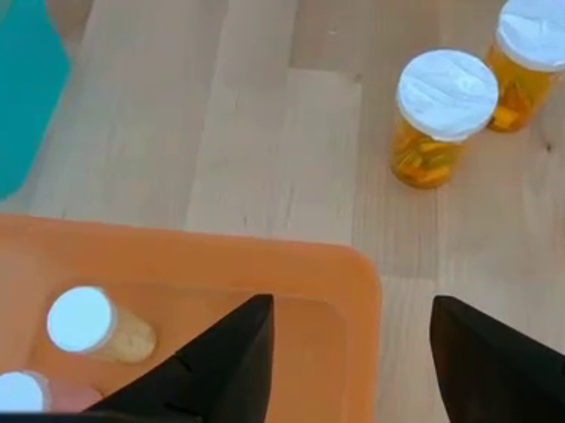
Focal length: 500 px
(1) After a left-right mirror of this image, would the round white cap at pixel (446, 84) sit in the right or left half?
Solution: left
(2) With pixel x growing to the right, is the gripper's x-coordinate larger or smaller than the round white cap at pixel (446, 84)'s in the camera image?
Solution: smaller
